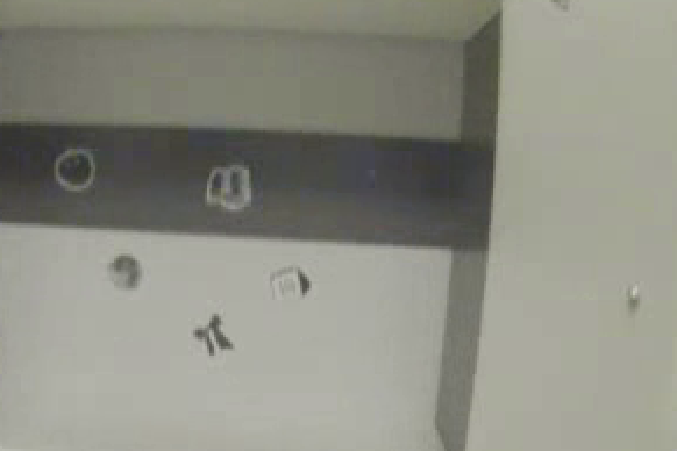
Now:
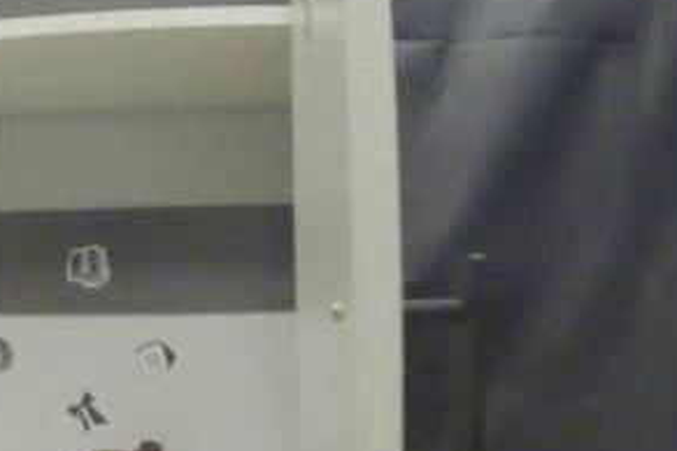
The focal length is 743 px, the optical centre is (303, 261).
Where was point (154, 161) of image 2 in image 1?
[308, 88]
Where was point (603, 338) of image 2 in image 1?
out of view
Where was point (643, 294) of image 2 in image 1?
out of view
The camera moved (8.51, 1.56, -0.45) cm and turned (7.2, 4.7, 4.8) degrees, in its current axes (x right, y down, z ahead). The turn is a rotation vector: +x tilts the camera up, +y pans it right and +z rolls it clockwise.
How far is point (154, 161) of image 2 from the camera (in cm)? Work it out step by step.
Match in image 1: (308, 88)
Lens distortion: too large to triangulate
Depth by eye ≈ 75.4 cm
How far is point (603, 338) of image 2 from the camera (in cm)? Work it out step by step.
Match in image 1: out of view, so can't triangulate
Depth by eye ≈ 103.2 cm
